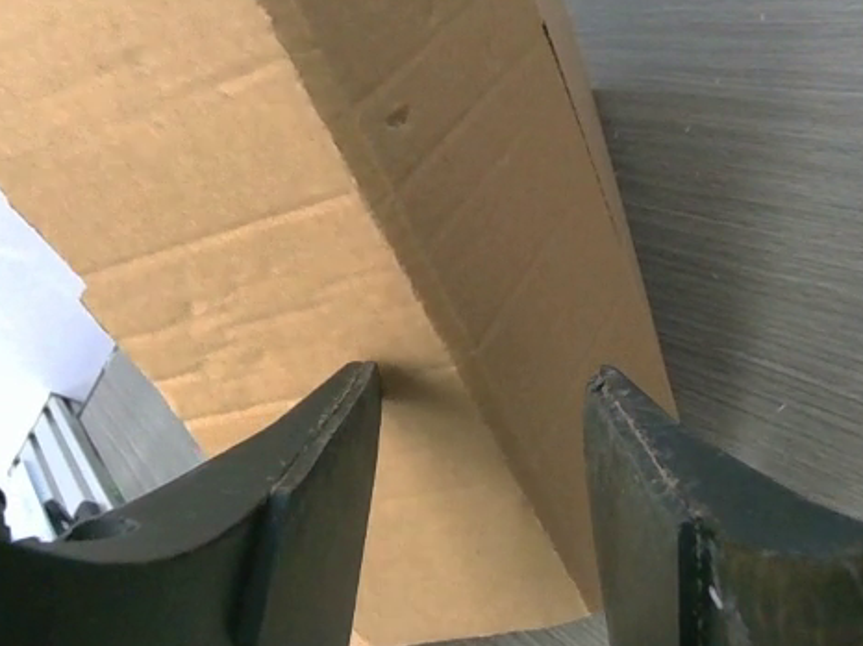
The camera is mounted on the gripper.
(1) Sideways move to line up with the cardboard located at (215,36), please.
Solution: left by 3.8 cm
(2) Work out how far the cardboard located at (215,36) is from the camera's viewpoint.
Solution: 12.0 cm
